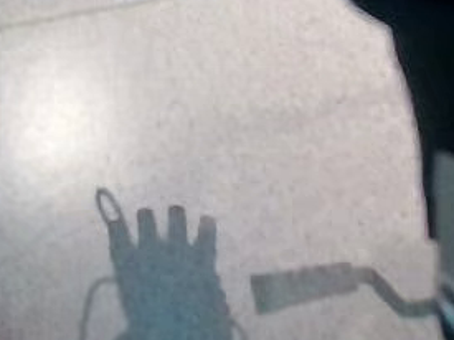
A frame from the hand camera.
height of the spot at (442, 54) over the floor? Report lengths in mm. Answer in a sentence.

Its height is 321mm.

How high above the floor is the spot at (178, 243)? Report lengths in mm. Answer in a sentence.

Its height is 0mm.

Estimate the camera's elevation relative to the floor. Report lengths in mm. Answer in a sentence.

It's 388mm up.

